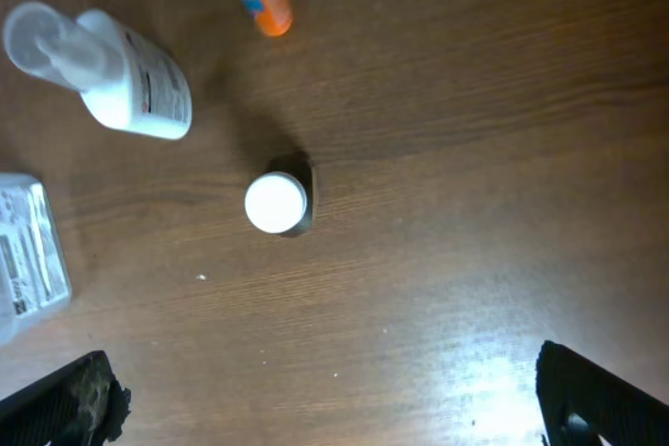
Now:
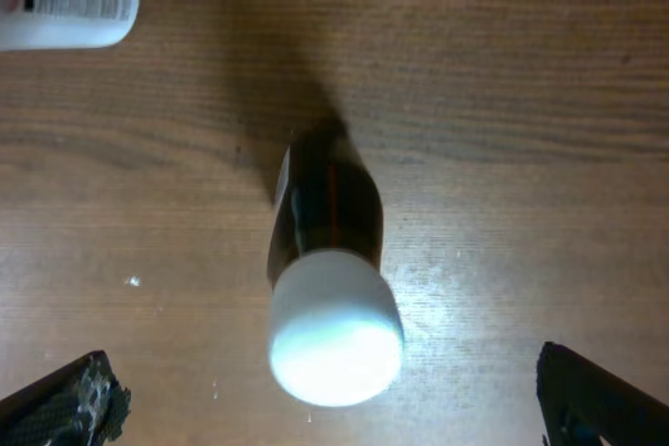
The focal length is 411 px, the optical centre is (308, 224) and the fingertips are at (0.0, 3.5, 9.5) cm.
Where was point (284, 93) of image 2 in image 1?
[269, 144]
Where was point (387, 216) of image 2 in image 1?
[344, 202]
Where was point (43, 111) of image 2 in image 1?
[149, 181]
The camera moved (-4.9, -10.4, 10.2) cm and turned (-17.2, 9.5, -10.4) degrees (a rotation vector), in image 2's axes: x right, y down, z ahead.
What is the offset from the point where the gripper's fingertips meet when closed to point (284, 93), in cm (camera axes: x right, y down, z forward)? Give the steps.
Same point in image 1: (269, 144)
Lens distortion: small
Corrected for the turn = (269, 144) rotated by (17.2, -9.5, 10.4) degrees = (219, -15)
Disparity in y = -15 - 93 = -108 px
Pixels from centre = -15 - 224 = -239 px
Depth = (focal length * move down - pixels from centre * move ahead) / disparity = (411 * (-10.4) - (-239) * 10.2) / (-108) = (-4274.4 - (-2437.8)) / (-108) = -1836.6 / (-108) = 17.0 cm
Right of the camera = (x - centre x) * depth / focal length = (284 - 308) * 17.0 / 411 = -1.0 cm
Down from the camera = (y - centre y) * depth / focal length = (93 - 224) * 17.0 / 411 = -5.4 cm
Offset = (right, down, depth) - fingertips = (-1.0, -5.4, 17.0) - (0.0, 3.5, 9.5) = (-1.0, -8.9, 7.5) cm
Would closing now pinch that exact spot? no
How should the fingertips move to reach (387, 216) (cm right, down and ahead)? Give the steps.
Same point in image 1: (344, 202)
Lens distortion: small
Corrected for the turn = (344, 202) rotated by (17.2, -9.5, 10.4) degrees = (291, 74)
Disparity in y = 74 - 216 = -142 px
Pixels from centre = 74 - 224 = -150 px
Depth = (focal length * move down - pixels from centre * move ahead) / disparity = (411 * (-10.4) - (-150) * 10.2) / (-142) = (-4274.4 - (-1530)) / (-142) = -2744.4 / (-142) = 19.3 cm
Right of the camera = (x - centre x) * depth / focal length = (387 - 308) * 19.3 / 411 = 3.7 cm
Down from the camera = (y - centre y) * depth / focal length = (216 - 224) * 19.3 / 411 = -0.4 cm
Offset = (right, down, depth) - fingertips = (3.7, -0.4, 19.3) - (0.0, 3.5, 9.5) = (3.7, -3.9, 9.8) cm
Would closing now pinch that exact spot? no
